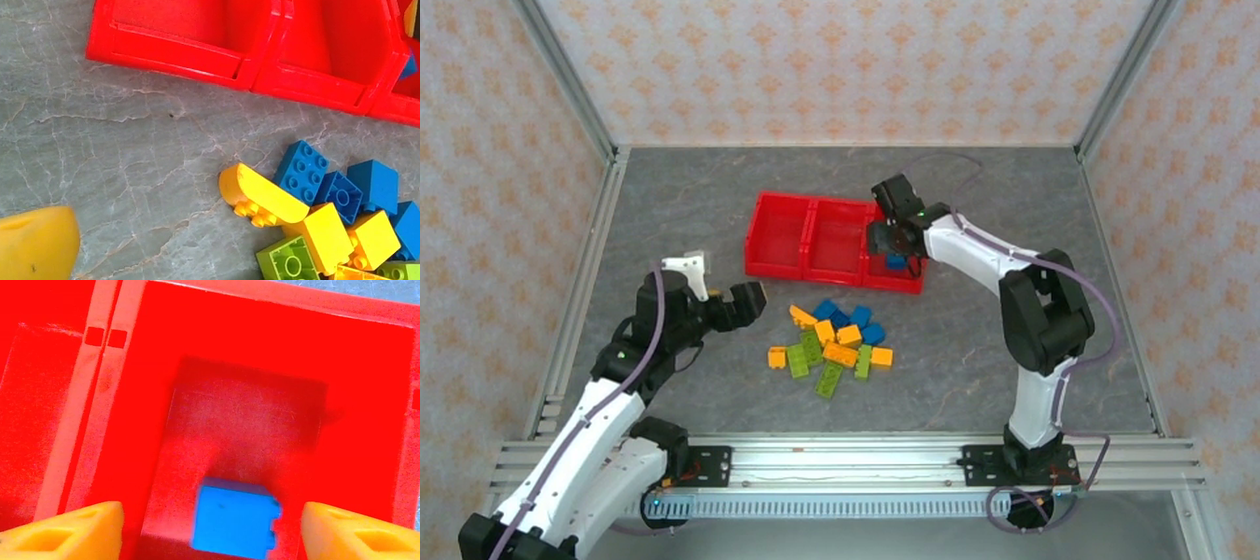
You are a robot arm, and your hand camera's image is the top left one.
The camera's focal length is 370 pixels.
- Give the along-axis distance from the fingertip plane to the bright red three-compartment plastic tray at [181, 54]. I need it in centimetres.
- Roughly 16.6 centimeters.
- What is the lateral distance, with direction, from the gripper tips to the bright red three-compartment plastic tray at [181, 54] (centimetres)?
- 5.1 centimeters to the left.
